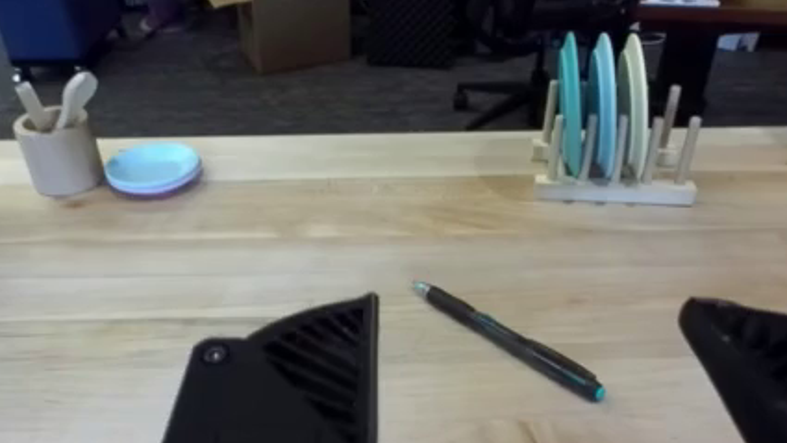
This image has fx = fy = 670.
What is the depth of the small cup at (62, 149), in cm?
54.0
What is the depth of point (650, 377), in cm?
39.8
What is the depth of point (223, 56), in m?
3.377
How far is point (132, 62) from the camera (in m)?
3.359
